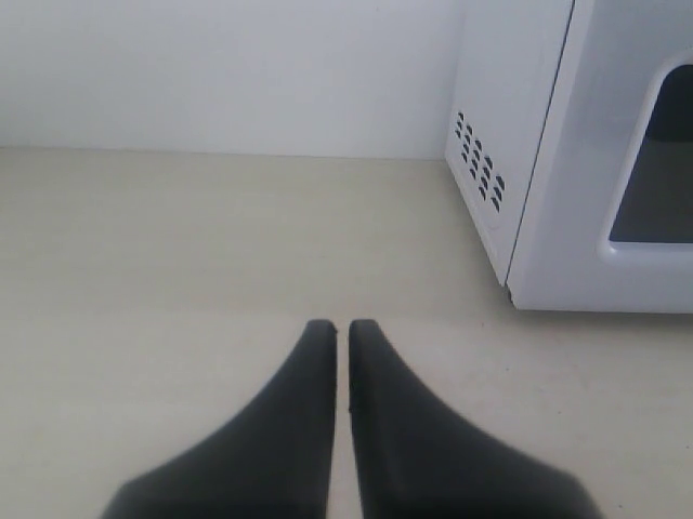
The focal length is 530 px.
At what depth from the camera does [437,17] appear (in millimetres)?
549

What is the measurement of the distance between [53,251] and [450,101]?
42.7cm

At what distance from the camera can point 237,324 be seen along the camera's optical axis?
39.6 cm

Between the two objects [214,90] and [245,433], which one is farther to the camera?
[214,90]

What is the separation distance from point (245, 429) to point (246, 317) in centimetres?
33.9

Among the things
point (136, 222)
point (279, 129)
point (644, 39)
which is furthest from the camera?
point (279, 129)

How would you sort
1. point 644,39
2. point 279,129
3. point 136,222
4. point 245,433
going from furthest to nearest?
point 279,129 > point 136,222 > point 644,39 > point 245,433

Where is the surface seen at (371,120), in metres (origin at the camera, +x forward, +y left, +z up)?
(0.618, -0.032, 0.134)

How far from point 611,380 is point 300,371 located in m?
0.343

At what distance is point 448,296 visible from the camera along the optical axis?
0.435m

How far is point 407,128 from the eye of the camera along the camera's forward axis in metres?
0.622

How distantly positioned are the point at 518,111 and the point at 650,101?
9.2 cm

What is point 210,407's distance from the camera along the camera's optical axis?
13.04 inches

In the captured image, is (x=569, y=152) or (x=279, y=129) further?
(x=279, y=129)

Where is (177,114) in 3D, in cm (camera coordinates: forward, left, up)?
(62.2, 19.4, 14.1)

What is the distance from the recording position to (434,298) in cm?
43.2

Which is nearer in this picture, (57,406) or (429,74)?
(57,406)

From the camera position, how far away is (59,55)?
586 millimetres

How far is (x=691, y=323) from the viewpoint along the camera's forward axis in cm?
42.1

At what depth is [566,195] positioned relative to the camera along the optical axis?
1.085 ft

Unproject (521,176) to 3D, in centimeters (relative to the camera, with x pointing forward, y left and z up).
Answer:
(36.7, -12.2, 4.0)

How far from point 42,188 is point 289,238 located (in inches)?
10.75

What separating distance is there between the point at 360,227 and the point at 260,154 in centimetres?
19.6
